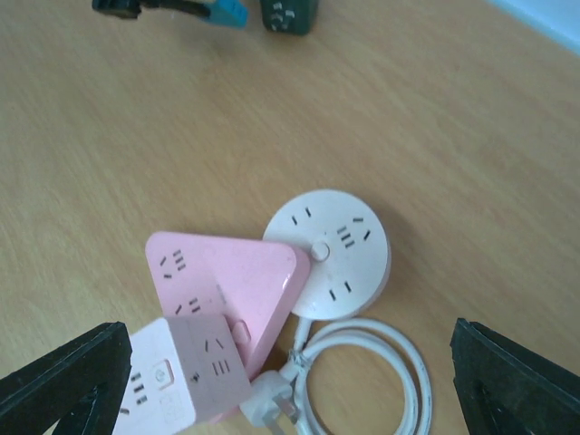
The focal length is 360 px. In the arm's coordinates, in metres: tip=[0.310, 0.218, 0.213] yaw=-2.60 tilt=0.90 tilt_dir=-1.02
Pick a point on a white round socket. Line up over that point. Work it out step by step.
White round socket: at (331, 224)
Spot straight below the gripper: (295, 370)
Error right in the picture ~ 0.029 m
Error up in the picture ~ 0.102 m
Picture right, in the arm's axes = (cos(yaw), sin(yaw)) = (cos(-2.60), sin(-2.60)) = (-0.857, -0.516)
Picture up, in the arm's axes = (-sin(yaw), cos(yaw)) = (0.516, -0.857)
Move = error right * picture right + error up * picture up = 0.029 * (-0.857, -0.516) + 0.102 * (0.516, -0.857) = (0.028, -0.102) m
Goal = tip + move = (0.310, 0.218) + (0.028, -0.102) = (0.338, 0.116) m
Length of the move = sqrt(0.028**2 + (-0.102)**2) = 0.106 m
Lined up already (within 0.02 m)? 0.106 >= 0.02, so no
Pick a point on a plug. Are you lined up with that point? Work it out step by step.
Plug: at (188, 376)
Spot straight below the gripper: (295, 370)
Error right in the picture ~ -0.056 m
Error up in the picture ~ -0.006 m
Picture right, in the arm's axes = (cos(yaw), sin(yaw)) = (cos(-2.60), sin(-2.60)) = (-0.857, -0.516)
Picture up, in the arm's axes = (-sin(yaw), cos(yaw)) = (0.516, -0.857)
Move = error right * picture right + error up * picture up = -0.056 * (-0.857, -0.516) + (-0.006) * (0.516, -0.857) = (0.045, 0.034) m
Goal = tip + move = (0.310, 0.218) + (0.045, 0.034) = (0.355, 0.252) m
Length of the move = sqrt(0.045**2 + 0.034**2) = 0.056 m
Lined up (within 0.02 m)? 0.056 >= 0.02, so no
